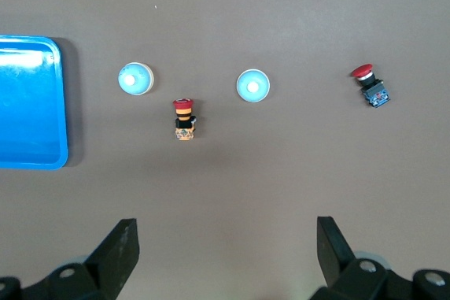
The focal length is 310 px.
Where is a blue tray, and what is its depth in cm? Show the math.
Pixel: (29, 110)
Endpoints: (30, 37), (30, 168)
Span in the image = 168 - 37 = 131 px
Actual span: about 26.2 cm
Distance = focal length * actual span / span in the image = 310 * 26.2 / 131 = 62.0 cm
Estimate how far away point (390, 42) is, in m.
0.574
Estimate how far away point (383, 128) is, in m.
0.603
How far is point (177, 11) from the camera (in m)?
0.578
